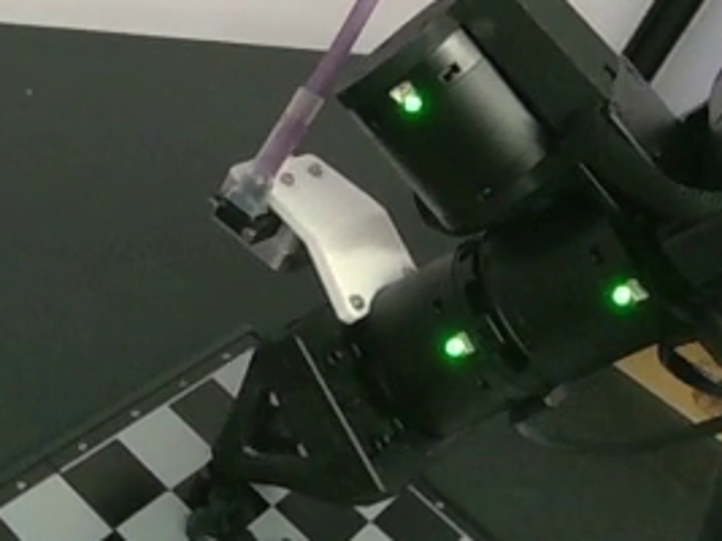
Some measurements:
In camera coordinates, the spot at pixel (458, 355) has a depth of fourteen inches.
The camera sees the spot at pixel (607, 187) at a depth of thirteen inches.
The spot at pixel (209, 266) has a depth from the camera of twenty-three inches.
